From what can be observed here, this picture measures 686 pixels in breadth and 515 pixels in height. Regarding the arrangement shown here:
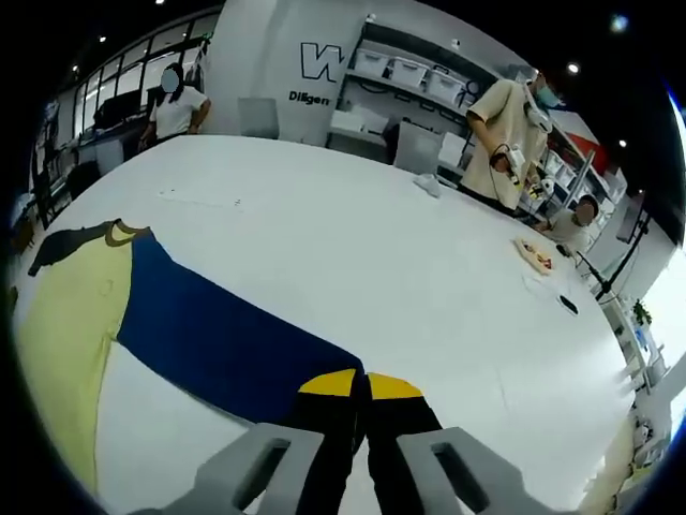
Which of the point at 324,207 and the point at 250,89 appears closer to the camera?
the point at 324,207

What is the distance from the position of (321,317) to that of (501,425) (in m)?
0.30

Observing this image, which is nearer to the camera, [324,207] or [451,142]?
[324,207]

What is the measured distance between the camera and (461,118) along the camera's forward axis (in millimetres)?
1980

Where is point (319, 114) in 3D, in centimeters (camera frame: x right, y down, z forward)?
(-38.7, -168.1, 201.9)

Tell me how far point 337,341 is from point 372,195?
450 mm

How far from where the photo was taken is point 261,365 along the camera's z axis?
14.5 centimetres

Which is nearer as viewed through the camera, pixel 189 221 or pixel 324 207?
pixel 189 221

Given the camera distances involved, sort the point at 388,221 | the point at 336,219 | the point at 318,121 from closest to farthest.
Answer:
the point at 336,219 → the point at 388,221 → the point at 318,121

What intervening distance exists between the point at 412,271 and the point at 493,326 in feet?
0.61

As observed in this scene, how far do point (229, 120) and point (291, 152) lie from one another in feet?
6.05

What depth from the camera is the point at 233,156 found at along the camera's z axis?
597 millimetres

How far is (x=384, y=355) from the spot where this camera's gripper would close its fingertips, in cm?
14.3

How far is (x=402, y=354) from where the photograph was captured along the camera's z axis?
0.876 feet

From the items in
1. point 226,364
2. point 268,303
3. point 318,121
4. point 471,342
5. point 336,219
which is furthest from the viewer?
point 318,121

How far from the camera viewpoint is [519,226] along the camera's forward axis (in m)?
0.96

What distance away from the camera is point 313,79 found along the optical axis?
1.75m

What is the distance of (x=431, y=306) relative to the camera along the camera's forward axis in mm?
344

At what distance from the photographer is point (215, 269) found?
0.912 feet

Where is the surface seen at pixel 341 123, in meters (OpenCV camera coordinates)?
(-0.120, -1.224, 1.625)

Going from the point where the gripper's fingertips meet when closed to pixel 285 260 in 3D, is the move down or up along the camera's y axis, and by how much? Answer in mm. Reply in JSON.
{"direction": "up", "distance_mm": 69}

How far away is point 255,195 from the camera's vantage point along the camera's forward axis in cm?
44.5

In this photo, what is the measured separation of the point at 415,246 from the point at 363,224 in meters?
0.12

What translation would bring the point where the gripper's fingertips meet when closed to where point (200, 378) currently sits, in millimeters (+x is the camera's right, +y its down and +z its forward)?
(-148, 41, 21)

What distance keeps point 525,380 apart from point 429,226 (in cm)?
42.6

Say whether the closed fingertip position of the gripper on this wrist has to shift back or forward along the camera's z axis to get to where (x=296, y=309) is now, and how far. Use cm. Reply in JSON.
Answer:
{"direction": "forward", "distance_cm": 14.6}

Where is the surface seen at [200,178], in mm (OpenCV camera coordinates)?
(-399, -234, 450)
